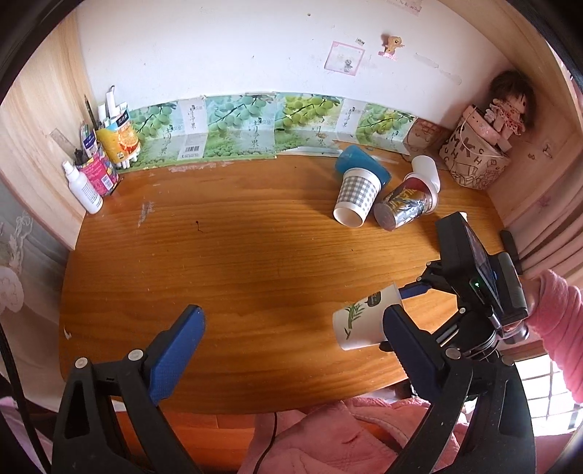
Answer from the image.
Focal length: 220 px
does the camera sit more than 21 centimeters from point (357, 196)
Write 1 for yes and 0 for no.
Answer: 1
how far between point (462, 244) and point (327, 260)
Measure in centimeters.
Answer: Around 22.2 centimeters, point to point.
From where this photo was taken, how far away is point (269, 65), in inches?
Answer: It's about 13.3 inches away.
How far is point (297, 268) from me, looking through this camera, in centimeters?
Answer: It's roughly 33.4 centimeters from the lens.
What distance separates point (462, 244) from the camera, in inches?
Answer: The depth is 5.6 inches.
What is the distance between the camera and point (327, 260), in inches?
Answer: Close to 13.7 inches.
